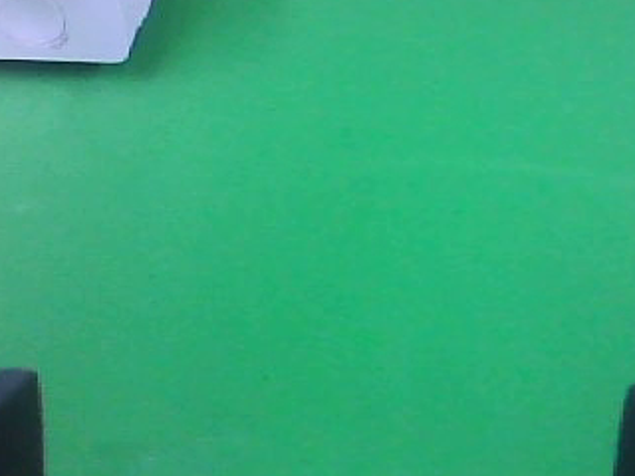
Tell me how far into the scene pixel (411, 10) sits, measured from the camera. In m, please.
0.565 meters
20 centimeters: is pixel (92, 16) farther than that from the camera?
Yes
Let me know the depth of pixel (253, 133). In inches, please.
19.8 inches
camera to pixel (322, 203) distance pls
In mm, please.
472 millimeters
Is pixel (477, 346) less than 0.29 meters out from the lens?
No
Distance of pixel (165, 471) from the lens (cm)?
38.8 centimeters
